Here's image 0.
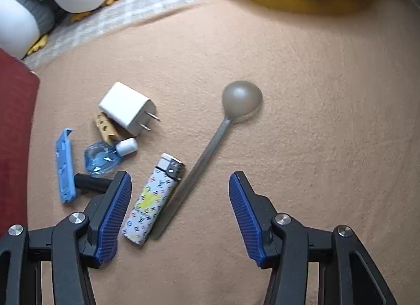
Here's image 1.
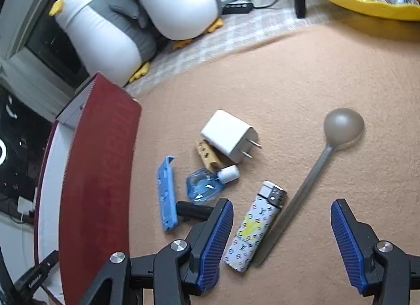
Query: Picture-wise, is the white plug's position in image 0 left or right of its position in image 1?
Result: left
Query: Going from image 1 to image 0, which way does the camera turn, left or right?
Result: right
